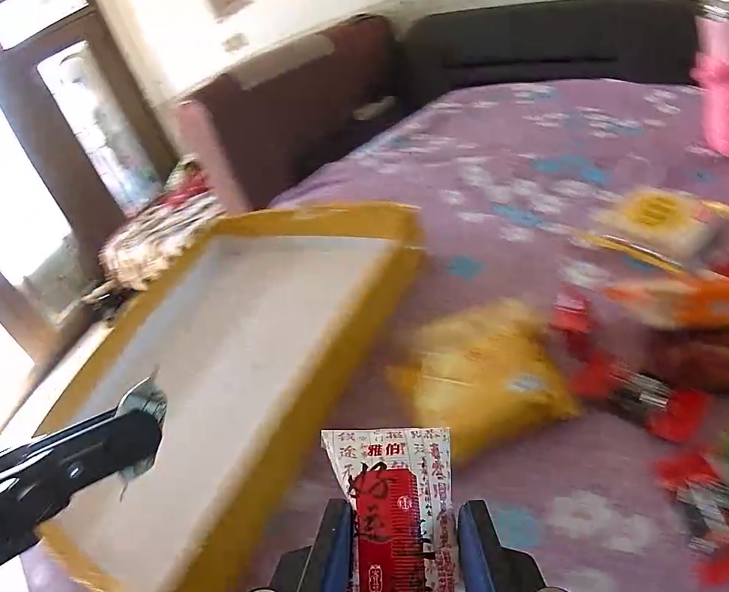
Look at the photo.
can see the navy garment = no
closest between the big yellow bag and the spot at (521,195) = the big yellow bag
